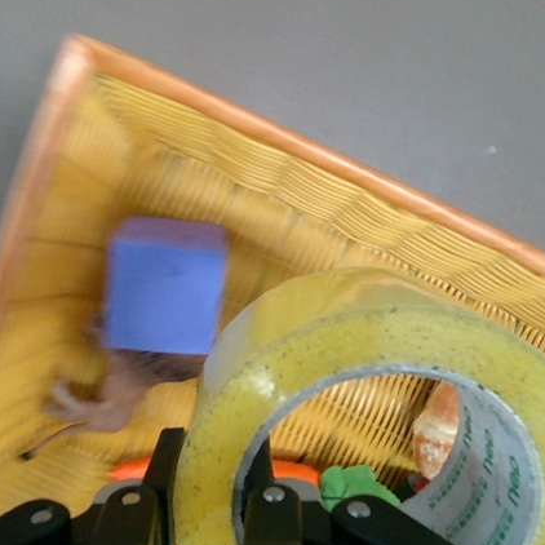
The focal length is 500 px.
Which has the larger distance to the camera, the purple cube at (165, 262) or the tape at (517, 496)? The purple cube.
